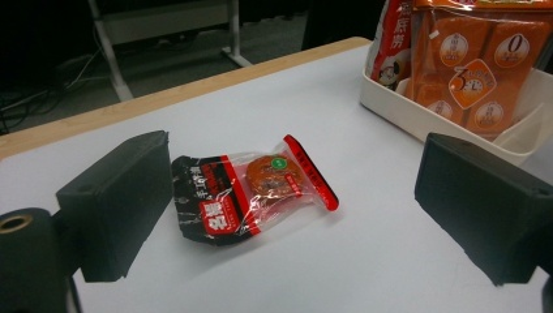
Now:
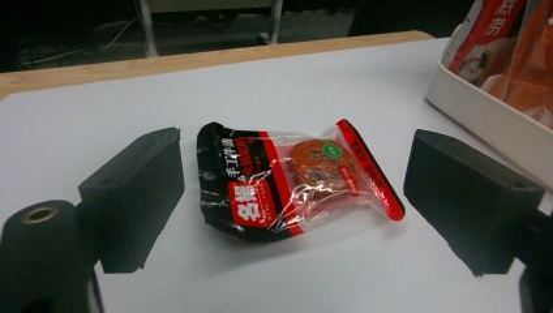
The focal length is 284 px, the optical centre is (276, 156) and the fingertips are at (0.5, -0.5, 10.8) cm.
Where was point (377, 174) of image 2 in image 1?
[317, 176]
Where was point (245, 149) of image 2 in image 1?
[210, 173]
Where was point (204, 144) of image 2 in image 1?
[176, 174]
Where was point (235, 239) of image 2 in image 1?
[208, 245]
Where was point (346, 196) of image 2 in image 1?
[292, 198]
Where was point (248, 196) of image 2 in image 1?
[216, 211]
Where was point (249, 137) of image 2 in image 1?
[212, 163]
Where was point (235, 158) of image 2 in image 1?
[203, 182]
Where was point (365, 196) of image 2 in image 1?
[308, 195]
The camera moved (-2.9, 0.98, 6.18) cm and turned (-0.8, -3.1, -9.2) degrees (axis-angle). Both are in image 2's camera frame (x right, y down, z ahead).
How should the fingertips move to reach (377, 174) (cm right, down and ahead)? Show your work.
Match in image 1: (317, 176)
Lens distortion: small
With the camera's turn undone = (317, 176) rotated by (0.8, 3.1, 9.2) degrees = (329, 180)
Shift in x = 329 - 377 = -48 px
Pixels from centre = 329 - 276 = 53 px
Depth = (focal length * move right - pixels from centre * move ahead) / shift = (284 * (-2.9) - 53 * 6.18) / (-48) = (-823.6 - 327.54) / (-48) = -1151.14 / (-48) = 24.0 cm
Right of the camera = (x - centre x) * depth / focal length = (377 - 276) * 24.0 / 284 = 8.5 cm
Down from the camera = (y - centre y) * depth / focal length = (174 - 156) * 24.0 / 284 = 1.5 cm
From the fingertips = (right, down, depth) - fingertips = (8.5, 1.5, 24.0) - (0.5, -0.5, 10.8) = (8.0, 2.0, 13.2) cm
Between the fingers? no
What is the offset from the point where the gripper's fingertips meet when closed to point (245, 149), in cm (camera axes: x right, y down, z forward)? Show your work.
Match in image 1: (210, 173)
Lens distortion: small
With the camera's turn undone = (210, 173) rotated by (0.8, 3.1, 9.2) degrees = (224, 159)
Shift in x = 224 - 245 = -21 px
Pixels from centre = 224 - 276 = -52 px
Depth = (focal length * move right - pixels from centre * move ahead) / shift = (284 * (-2.9) - (-52) * 6.18) / (-21) = (-823.6 - (-321.36)) / (-21) = -502.24 / (-21) = 23.9 cm
Right of the camera = (x - centre x) * depth / focal length = (245 - 276) * 23.9 / 284 = -2.6 cm
Down from the camera = (y - centre y) * depth / focal length = (149 - 156) * 23.9 / 284 = -0.6 cm
From the fingertips = (right, down, depth) - fingertips = (-2.6, -0.6, 23.9) - (0.5, -0.5, 10.8) = (-3.1, -0.1, 13.1) cm
Between the fingers? no
